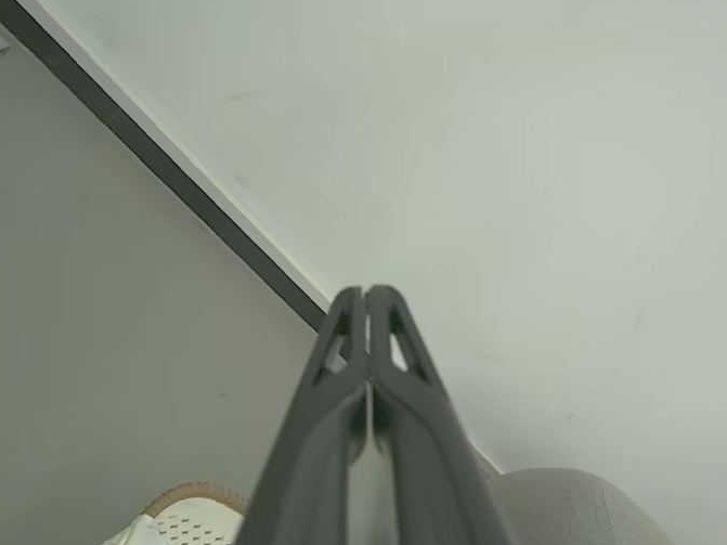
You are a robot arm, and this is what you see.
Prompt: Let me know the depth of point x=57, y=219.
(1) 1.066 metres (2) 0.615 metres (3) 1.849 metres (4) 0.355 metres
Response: 2

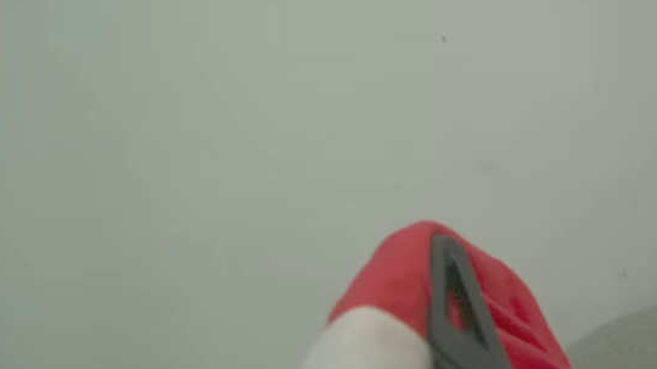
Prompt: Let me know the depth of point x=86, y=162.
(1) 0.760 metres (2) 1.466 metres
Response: 1

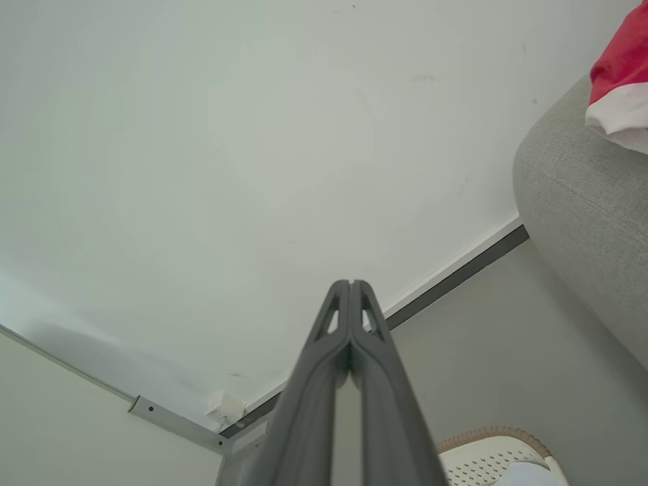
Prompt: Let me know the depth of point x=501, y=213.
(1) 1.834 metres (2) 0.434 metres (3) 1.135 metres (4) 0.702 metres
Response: 4

